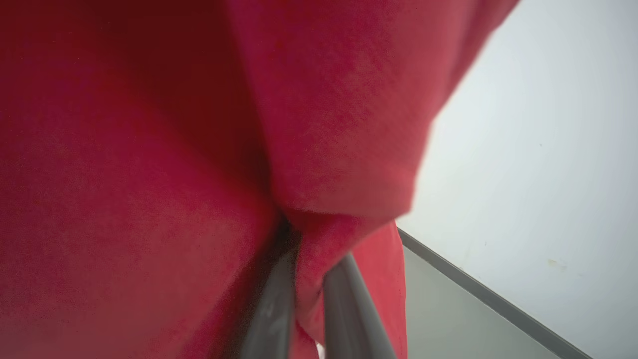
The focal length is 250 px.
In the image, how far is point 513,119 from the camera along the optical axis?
0.458m

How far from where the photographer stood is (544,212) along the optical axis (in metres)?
0.456

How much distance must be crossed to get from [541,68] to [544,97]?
2.03 inches

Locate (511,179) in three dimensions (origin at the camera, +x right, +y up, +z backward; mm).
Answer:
(392, 40, -486)

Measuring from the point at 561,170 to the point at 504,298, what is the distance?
0.333 m

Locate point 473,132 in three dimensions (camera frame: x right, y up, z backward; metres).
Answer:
(0.329, 0.143, -0.513)

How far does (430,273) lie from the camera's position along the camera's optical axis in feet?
2.351

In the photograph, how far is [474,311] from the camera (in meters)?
0.604

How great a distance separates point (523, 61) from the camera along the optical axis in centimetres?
42.2

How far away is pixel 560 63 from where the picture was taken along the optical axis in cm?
38.4

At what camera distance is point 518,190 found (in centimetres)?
48.2

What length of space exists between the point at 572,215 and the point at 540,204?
5.3 centimetres

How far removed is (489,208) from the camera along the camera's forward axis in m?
0.531

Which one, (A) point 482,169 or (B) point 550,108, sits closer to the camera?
(B) point 550,108

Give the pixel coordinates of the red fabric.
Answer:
[149, 174]

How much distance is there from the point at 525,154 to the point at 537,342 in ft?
1.423

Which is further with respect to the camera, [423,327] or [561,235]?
[423,327]
